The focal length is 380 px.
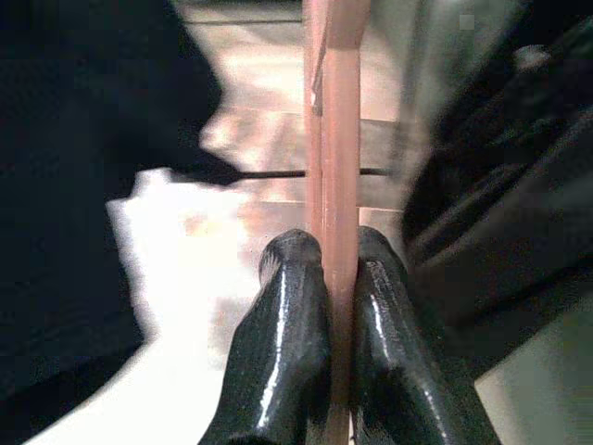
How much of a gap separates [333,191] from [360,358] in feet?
0.096

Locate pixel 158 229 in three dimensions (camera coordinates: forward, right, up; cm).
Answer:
(89.2, -32.5, -2.5)

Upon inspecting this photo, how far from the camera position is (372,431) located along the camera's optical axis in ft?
0.203

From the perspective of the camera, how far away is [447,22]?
31.60 inches

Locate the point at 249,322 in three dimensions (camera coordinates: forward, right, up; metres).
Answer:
(0.064, -0.008, -0.018)

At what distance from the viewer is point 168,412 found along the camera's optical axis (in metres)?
0.700

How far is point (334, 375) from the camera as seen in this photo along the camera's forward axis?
0.239ft

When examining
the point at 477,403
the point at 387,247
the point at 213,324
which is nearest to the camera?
the point at 477,403

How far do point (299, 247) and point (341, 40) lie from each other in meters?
0.040

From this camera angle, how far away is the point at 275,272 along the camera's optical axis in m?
0.072

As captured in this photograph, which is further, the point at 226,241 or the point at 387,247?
the point at 226,241

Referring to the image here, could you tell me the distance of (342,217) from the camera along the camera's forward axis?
69 millimetres

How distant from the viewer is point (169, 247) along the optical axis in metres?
0.874

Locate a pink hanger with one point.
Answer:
(339, 138)

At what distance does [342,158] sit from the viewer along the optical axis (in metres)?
0.067

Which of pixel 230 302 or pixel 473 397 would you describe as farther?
pixel 230 302
